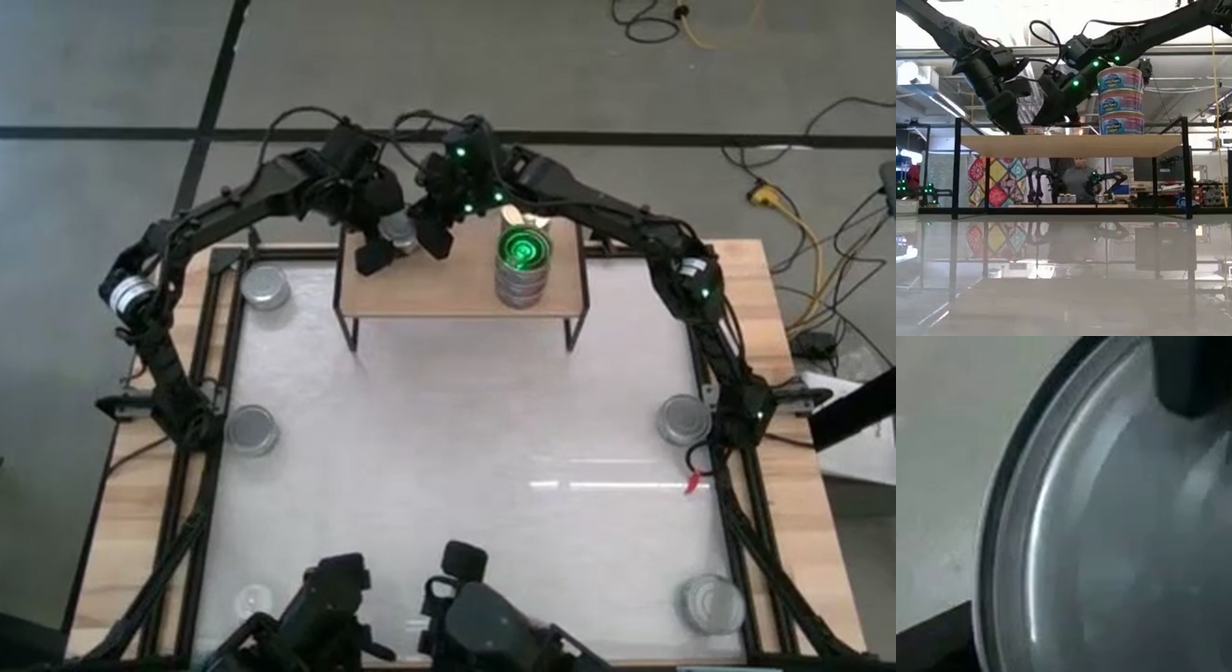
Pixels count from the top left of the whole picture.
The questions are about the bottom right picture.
what is distance between the spot at pixel (1129, 620) and the spot at pixel (949, 482)
I need it in inches. Answer in JSON.
Answer:
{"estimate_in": 48.6}
what is distance between the spot at pixel (949, 417) and the spot at pixel (1178, 419)
I need it in inches. Answer in JSON.
Answer:
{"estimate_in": 50.4}
what is distance between the spot at pixel (1163, 417) and the spot at pixel (973, 633)
I need it in inches. Answer in JSON.
Answer:
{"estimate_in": 1.3}
Give me the depth of the spot at pixel (1163, 417). I need it in inches. Answer in JSON.
Answer:
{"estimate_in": 3.3}
Can you tell how far the spot at pixel (1129, 620) is from the camera, in inches? Answer in JSON.
Answer:
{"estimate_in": 3.3}
What's the depth to the spot at pixel (949, 417), in inches? Answer in JSON.
Answer:
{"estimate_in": 52.7}
